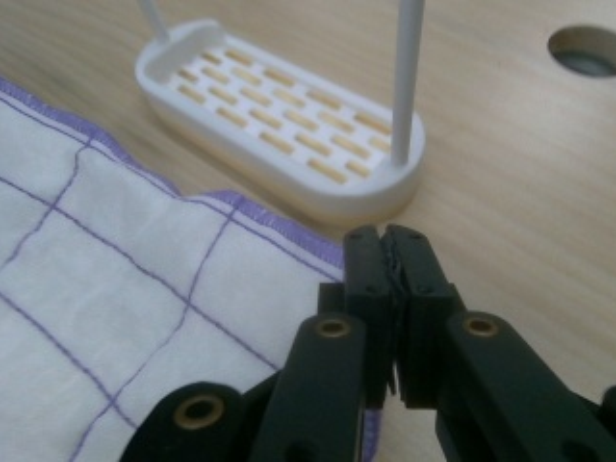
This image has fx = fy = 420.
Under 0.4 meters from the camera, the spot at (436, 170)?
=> Yes
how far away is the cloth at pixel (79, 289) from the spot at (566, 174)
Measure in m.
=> 0.227 meters
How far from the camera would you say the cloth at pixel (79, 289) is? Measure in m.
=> 0.186 meters
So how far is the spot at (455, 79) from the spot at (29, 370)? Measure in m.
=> 0.246 meters
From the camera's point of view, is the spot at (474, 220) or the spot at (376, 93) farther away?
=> The spot at (376, 93)
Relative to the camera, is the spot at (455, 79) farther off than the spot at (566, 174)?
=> Yes
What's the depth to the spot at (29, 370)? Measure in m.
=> 0.172 meters
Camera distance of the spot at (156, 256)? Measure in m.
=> 0.180 meters
